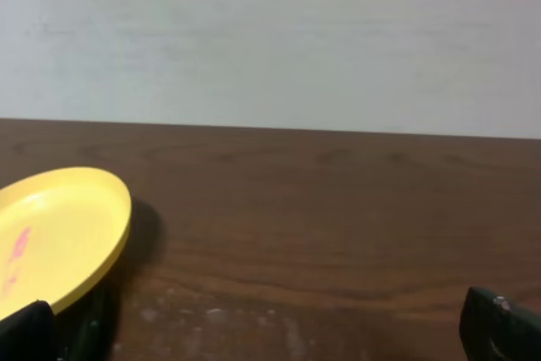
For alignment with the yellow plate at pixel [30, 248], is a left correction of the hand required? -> yes
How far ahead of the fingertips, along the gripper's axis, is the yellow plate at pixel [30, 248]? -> 0.231 m
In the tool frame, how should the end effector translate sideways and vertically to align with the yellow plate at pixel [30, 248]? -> left: 0.195 m / down: 0.135 m
